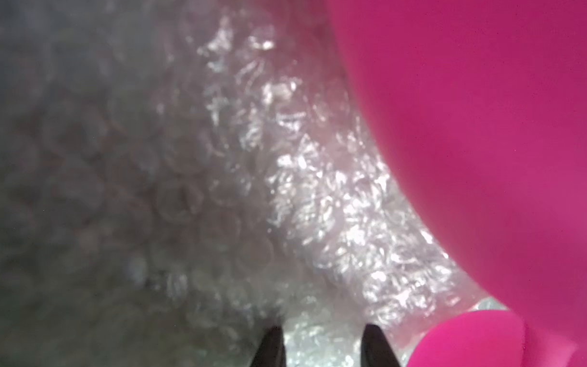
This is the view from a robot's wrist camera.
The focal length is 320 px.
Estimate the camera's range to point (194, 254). ~79 mm
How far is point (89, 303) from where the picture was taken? ~74 mm
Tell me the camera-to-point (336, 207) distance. ~90 mm
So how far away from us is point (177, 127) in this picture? ~66 mm
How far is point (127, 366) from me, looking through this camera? ~84 mm
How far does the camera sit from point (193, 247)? ~78 mm
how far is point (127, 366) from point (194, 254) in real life ~30 mm
